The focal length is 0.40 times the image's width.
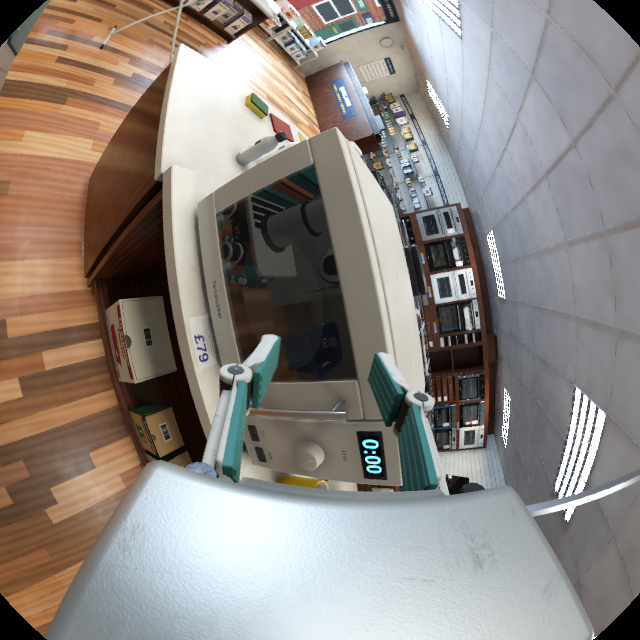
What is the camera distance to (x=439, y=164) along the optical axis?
15.662 feet

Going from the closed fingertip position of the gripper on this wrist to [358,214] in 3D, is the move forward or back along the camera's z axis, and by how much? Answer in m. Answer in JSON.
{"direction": "forward", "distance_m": 0.097}

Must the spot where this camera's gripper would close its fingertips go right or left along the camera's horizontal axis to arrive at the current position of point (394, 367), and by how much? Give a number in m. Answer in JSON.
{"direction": "right", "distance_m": 0.045}

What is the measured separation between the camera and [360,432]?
301 mm

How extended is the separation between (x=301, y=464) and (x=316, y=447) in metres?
0.036

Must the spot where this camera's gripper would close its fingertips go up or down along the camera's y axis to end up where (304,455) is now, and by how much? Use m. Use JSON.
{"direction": "down", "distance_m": 0.155}

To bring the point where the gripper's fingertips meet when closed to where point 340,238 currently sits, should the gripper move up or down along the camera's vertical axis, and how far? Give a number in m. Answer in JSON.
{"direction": "up", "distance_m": 0.127}

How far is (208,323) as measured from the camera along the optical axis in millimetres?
403

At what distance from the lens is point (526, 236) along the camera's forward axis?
2.074 meters

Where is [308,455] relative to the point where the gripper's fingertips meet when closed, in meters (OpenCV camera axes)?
(-0.020, 0.153, 0.147)

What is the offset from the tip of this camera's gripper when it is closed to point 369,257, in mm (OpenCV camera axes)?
(50, -102, 100)

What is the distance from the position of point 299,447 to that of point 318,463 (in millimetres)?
36

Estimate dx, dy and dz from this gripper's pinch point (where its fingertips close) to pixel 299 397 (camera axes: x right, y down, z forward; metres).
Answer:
(-0.032, 0.072, 0.166)

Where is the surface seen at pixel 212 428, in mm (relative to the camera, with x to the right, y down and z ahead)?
(-42, 43, 87)

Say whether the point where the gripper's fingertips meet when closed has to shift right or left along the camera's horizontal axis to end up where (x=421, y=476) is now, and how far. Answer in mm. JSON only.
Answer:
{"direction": "right", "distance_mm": 33}

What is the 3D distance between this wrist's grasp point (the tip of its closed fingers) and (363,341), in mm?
125

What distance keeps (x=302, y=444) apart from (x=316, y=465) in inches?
1.46

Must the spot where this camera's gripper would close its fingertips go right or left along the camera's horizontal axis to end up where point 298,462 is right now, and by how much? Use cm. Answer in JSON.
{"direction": "left", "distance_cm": 3.5}

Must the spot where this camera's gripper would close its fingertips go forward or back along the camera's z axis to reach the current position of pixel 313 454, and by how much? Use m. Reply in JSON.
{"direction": "forward", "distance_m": 0.145}

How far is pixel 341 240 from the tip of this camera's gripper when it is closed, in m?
0.168
